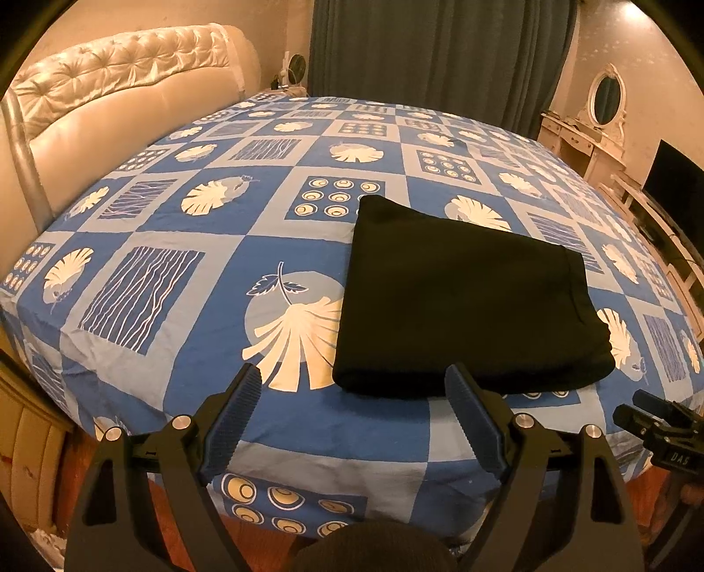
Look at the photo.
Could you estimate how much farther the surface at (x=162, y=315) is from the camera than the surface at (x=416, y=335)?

4.3 cm

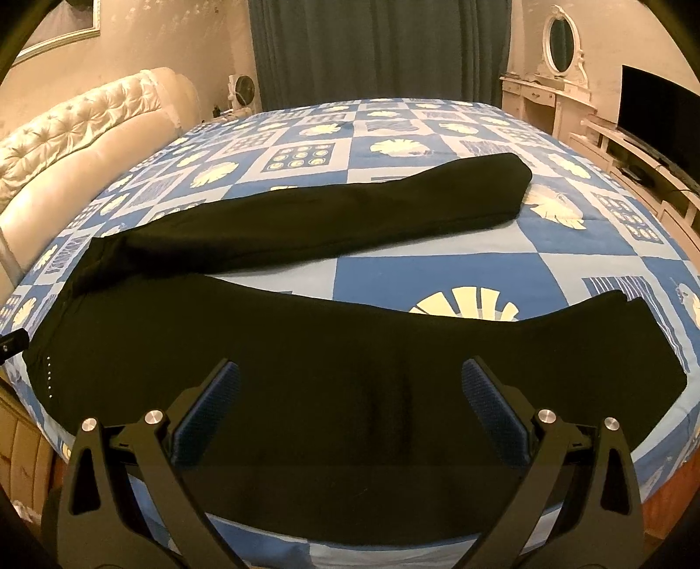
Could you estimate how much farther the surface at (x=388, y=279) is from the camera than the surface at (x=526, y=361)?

8.3 cm

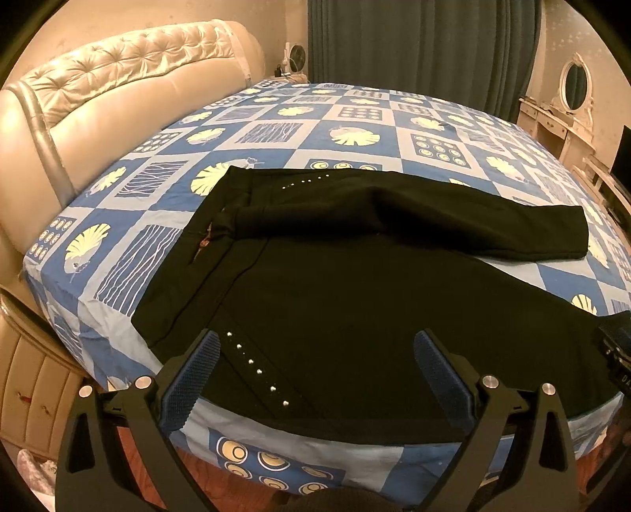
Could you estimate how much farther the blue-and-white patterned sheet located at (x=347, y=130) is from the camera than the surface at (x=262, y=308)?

34.9 cm

